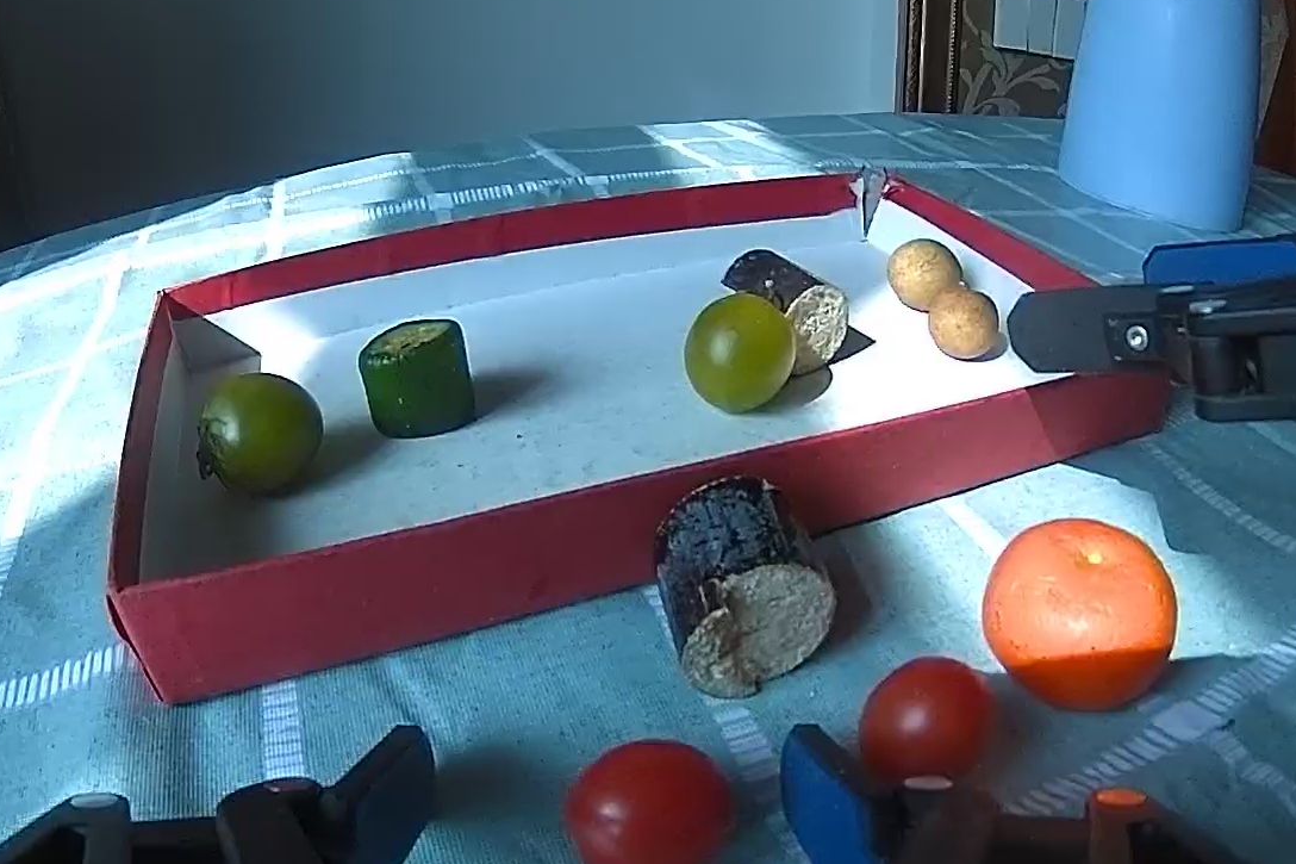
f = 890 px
**Question:** Setting something down next to the green cylinder seen at column 416, row 378 but not between the green cylinder seen at column 416, row 378 and the blue kettle seen at column 1160, row 60, which side of the green cylinder seen at column 416, row 378 should it go, right or left?
**Answer:** Left

**Question:** Of two statements, 'the green cylinder seen at column 416, row 378 is left of the centre' and 'the green cylinder seen at column 416, row 378 is right of the centre', which is false, the second or the first?
**Answer:** The second

**Question:** If you stood behind the lens, would the red cherry tomato seen at column 648, row 810 be on your right compared to the mandarin seen at column 1077, row 614?
**Answer:** No

**Question:** In a left-right flipped copy of this picture, which side would the blue kettle seen at column 1160, row 60 be on relative to the dark cut cylinder seen at column 743, row 596, left or right?
**Answer:** Left

**Question:** Which of the mandarin seen at column 1077, row 614 or the red cherry tomato seen at column 648, row 810 would a right-to-left scan of the image pass over first?
**Answer:** The mandarin

**Question:** Which is nearer to bumping into the top border of the picture: the mandarin seen at column 1077, row 614 or the red cherry tomato seen at column 648, row 810?
**Answer:** The mandarin

